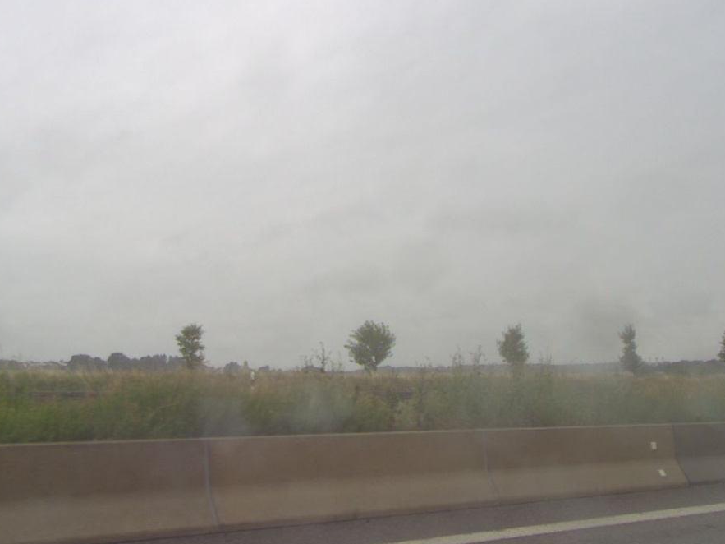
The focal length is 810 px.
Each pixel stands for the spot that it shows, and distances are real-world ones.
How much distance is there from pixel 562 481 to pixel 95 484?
5.69 meters

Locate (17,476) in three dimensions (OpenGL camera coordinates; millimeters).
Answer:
(-2745, -1547, -6044)

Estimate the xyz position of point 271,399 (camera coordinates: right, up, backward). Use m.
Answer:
(-0.93, -1.25, -8.13)

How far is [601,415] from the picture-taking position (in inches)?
463

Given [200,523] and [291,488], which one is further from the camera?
[291,488]

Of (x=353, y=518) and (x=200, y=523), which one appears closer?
(x=200, y=523)

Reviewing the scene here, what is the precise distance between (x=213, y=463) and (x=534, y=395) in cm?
557

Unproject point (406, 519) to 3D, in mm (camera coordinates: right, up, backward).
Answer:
(427, -2293, -7719)

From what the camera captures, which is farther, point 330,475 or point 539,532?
point 330,475

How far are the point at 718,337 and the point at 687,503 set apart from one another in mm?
53149

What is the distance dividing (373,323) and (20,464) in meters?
35.0

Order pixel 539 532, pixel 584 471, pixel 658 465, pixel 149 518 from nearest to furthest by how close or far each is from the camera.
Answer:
1. pixel 149 518
2. pixel 539 532
3. pixel 584 471
4. pixel 658 465

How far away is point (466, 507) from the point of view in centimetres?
837

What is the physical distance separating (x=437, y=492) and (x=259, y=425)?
214cm

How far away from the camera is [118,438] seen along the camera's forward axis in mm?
6716

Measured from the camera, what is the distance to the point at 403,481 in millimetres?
8396

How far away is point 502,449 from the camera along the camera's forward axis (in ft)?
31.0

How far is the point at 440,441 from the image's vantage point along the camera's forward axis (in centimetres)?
885

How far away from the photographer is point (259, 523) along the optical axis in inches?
278

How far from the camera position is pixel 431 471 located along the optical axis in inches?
344

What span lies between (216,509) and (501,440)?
149 inches

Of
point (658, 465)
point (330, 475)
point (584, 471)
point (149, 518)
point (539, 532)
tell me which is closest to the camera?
point (149, 518)

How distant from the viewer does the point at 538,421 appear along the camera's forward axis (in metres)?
9.94
